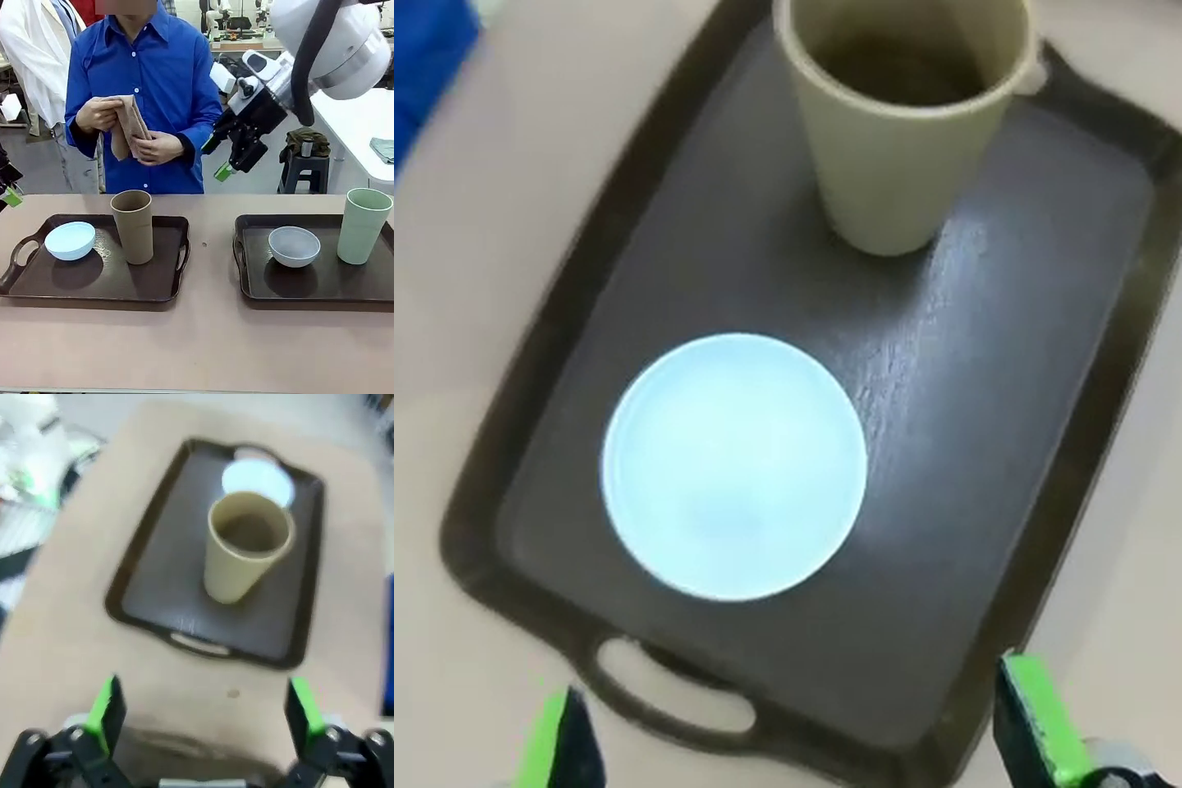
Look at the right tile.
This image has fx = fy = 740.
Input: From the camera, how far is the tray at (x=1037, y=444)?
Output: approx. 36cm
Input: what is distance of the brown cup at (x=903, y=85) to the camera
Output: approx. 33cm
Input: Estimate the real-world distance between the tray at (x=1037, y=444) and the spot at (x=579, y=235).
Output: approx. 26cm
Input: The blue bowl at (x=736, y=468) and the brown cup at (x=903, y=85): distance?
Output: approx. 20cm
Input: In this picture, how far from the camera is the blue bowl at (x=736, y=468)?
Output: approx. 34cm
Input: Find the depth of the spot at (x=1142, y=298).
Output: approx. 36cm
